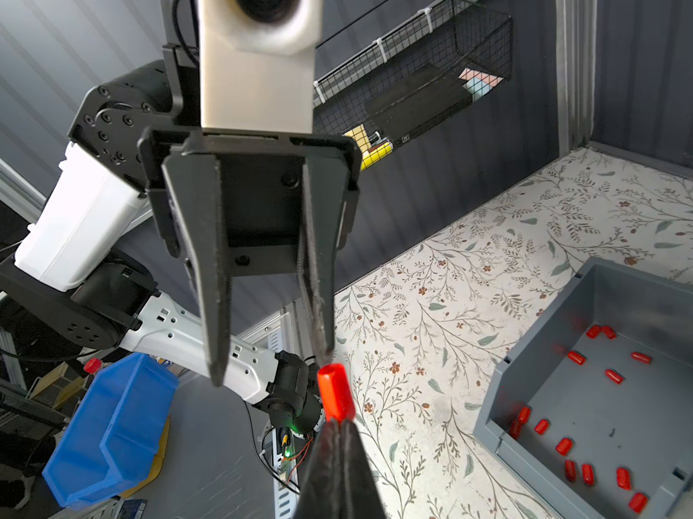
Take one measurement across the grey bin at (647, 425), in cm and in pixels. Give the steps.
Real size ≈ 25.6 cm
Opposite edges: (542, 500), (685, 285)
Size in pixels = √((685 - 542)² + (500 - 285)²) = 258 px
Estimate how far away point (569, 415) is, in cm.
38.0
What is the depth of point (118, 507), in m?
0.61
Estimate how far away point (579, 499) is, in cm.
29.4
